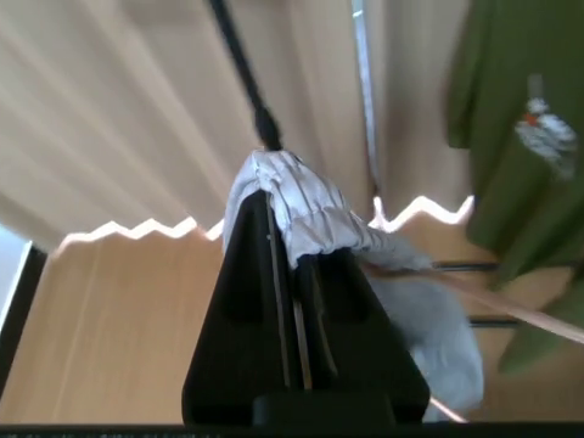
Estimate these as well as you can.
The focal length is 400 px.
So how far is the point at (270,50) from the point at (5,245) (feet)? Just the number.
4.5
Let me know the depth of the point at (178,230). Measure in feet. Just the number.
4.7
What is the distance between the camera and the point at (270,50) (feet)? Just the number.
2.2
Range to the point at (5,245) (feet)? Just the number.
4.7
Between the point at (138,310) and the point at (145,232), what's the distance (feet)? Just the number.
1.0
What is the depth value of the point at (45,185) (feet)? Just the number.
3.8
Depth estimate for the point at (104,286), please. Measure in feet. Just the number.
4.7
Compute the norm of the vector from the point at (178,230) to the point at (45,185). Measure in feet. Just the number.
1.5
